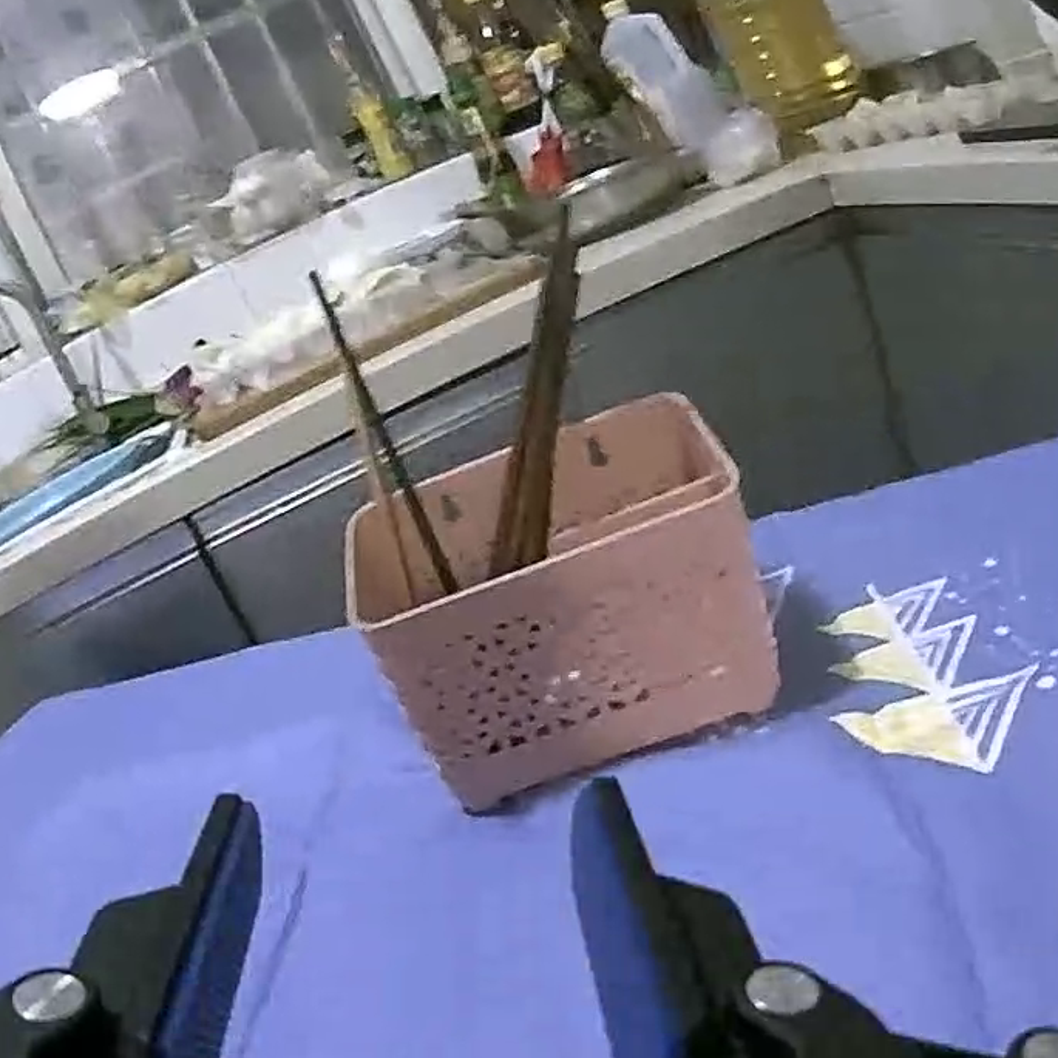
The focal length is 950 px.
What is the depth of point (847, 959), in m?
0.265
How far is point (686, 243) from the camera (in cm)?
87.6
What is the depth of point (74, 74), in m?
1.355
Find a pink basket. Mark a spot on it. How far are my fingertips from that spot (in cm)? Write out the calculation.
Where the fingertips would meet: at (422, 848), depth ≈ 12.9 cm
Pink basket: at (643, 637), depth ≈ 37.3 cm
Ahead = object depth - fingertip depth = 37.3 - 12.9 = 24.4 cm
Right of the fingertips ≈ 9.0 cm
Down from the fingertips ≈ -1.6 cm
Straight-line distance = √(ahead² + right² + down²) = √(24.4² + 9.0² + (-1.6)²) = 26.1 cm
